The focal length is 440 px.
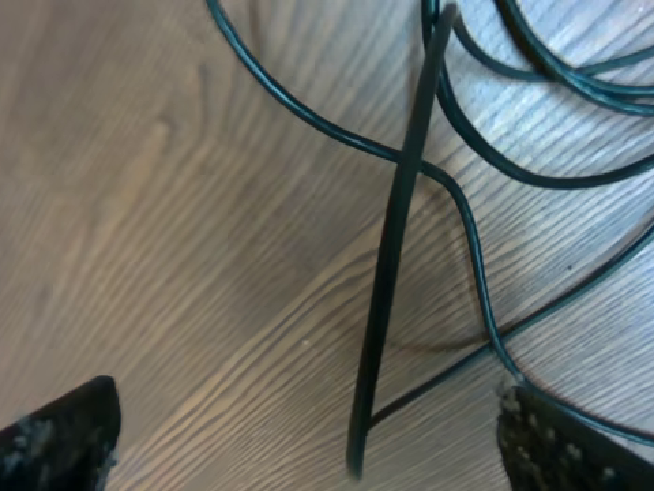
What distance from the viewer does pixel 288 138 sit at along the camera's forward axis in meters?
0.224

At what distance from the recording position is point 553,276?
0.209 meters

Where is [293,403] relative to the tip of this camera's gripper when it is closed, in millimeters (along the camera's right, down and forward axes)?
(-17, 61, 171)

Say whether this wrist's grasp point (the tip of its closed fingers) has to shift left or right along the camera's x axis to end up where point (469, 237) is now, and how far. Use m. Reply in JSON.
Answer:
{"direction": "right", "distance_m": 0.070}

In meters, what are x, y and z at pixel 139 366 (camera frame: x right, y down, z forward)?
(-0.125, 0.080, 0.291)

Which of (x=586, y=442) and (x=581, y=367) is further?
(x=581, y=367)

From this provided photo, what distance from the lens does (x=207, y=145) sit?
236mm

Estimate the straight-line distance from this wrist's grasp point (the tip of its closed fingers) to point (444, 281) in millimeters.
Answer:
143

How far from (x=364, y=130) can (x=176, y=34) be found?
0.110m

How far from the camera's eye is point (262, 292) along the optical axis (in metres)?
0.251

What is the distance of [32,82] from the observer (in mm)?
254

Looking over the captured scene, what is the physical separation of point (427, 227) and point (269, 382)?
13.4 cm

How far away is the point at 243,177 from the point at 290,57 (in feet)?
0.214

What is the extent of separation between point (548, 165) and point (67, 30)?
10.20 inches

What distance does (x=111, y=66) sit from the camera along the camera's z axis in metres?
0.239

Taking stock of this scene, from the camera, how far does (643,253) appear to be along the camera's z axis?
0.645ft

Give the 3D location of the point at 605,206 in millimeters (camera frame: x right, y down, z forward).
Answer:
(122, -17, 196)

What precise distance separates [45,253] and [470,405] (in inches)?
10.99

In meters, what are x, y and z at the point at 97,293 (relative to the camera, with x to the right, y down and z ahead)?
(-0.150, 0.032, 0.284)

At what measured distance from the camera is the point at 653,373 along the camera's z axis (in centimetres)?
20.9

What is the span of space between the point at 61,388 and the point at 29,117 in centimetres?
19.0

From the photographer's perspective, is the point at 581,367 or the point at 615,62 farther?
the point at 581,367

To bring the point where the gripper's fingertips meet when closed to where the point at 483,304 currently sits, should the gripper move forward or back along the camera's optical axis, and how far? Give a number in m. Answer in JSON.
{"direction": "forward", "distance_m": 0.123}

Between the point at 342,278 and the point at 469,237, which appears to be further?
the point at 342,278

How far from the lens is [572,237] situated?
0.664 ft

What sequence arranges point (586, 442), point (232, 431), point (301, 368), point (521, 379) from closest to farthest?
point (586, 442), point (521, 379), point (301, 368), point (232, 431)

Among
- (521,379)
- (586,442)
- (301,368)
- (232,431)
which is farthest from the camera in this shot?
(232,431)
